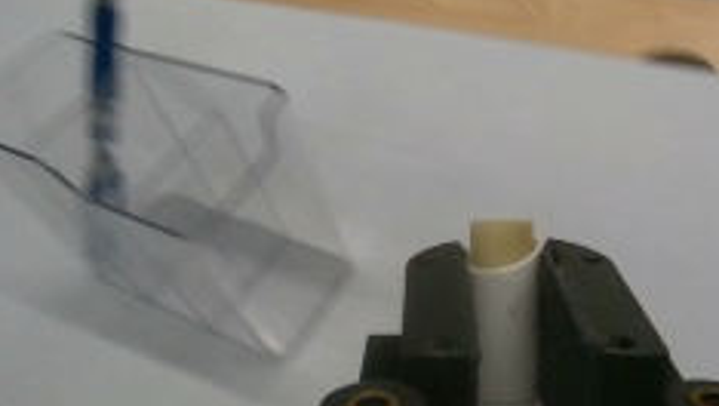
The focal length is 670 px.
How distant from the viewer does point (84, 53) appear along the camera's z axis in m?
0.306

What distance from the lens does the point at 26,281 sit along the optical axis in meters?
0.359

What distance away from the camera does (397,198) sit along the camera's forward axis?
0.333m

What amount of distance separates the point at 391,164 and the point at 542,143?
0.078 m

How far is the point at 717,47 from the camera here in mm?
379

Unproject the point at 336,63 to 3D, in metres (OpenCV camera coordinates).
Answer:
(-0.012, -0.084, 0.421)

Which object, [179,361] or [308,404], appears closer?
[308,404]

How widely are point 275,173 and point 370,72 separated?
0.180m

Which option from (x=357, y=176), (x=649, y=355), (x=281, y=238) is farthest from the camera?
(x=357, y=176)

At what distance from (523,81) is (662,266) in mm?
141

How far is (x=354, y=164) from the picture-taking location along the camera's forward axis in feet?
1.169

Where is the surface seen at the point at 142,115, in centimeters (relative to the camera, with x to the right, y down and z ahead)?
(-8.9, -3.6, 29.6)

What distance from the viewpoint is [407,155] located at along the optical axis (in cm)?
35.1

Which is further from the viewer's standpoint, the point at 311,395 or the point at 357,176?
the point at 357,176

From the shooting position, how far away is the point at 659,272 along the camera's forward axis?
0.878 feet

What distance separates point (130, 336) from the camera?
31.7 cm

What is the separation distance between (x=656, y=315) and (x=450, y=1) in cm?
29.1

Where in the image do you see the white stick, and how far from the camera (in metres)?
[502,355], 0.091 metres
